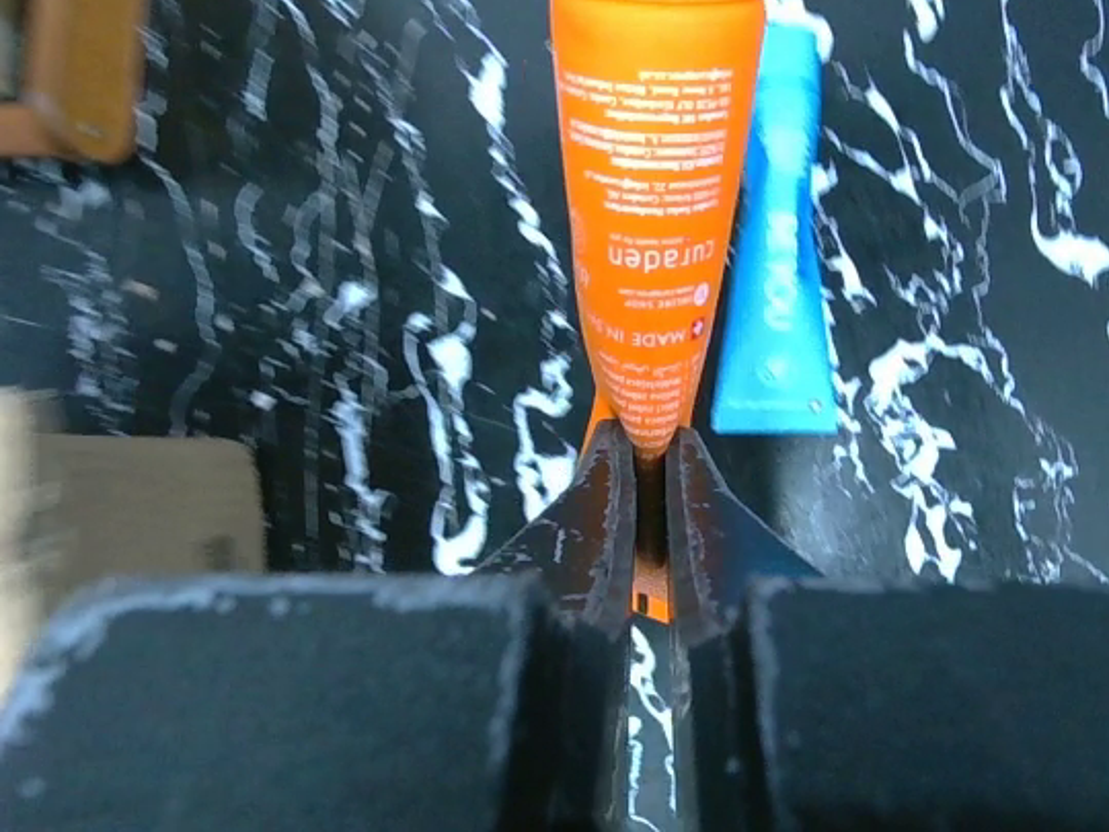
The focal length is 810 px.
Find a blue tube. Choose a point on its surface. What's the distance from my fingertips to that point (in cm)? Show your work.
Where the fingertips would meet: at (655, 452), depth ≈ 14.9 cm
Blue tube: at (773, 379), depth ≈ 29.4 cm
Forward = object depth − fingertip depth = 29.4 − 14.9 = 14.5 cm
Right of the fingertips ≈ 4.1 cm
Down from the fingertips ≈ -0.8 cm
Straight-line distance = √(forward² + right² + down²) = √(14.5² + 4.1² + (-0.8)²) = 15.1 cm
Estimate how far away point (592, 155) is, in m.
0.104
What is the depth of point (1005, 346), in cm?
30.3
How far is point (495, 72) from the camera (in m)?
0.329
